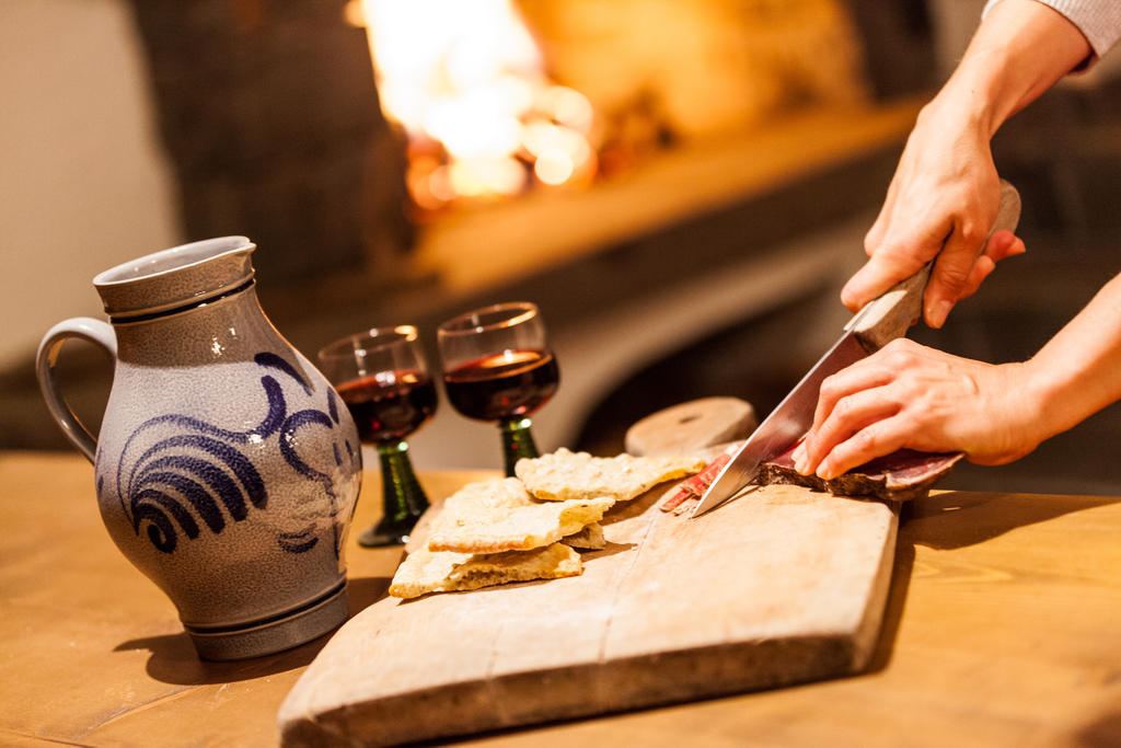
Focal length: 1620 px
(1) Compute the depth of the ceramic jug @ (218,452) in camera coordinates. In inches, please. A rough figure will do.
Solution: ~33 inches
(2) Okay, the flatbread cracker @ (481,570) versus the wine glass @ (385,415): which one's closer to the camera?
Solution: The flatbread cracker
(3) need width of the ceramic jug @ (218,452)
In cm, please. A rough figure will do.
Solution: ~13 centimetres
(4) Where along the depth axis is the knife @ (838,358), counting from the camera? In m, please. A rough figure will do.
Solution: ~0.90 metres
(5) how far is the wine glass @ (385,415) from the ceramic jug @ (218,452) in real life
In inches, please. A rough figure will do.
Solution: ~7 inches
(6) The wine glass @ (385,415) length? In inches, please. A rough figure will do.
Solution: ~5 inches
